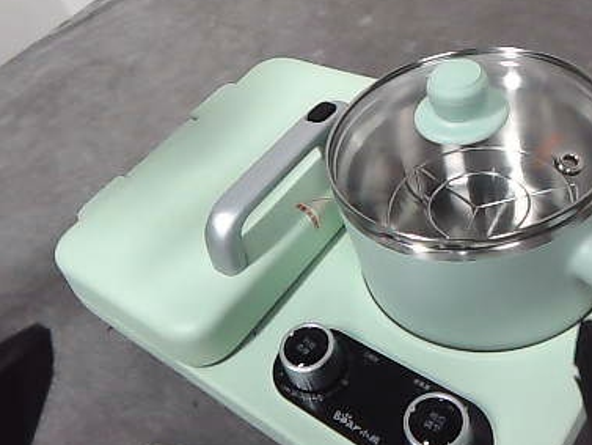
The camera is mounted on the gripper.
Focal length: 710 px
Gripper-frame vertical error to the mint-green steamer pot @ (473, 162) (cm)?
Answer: Down by 6 centimetres
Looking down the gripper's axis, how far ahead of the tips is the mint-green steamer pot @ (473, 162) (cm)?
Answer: Approx. 27 centimetres
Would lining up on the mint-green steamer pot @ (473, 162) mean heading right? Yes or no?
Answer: Yes
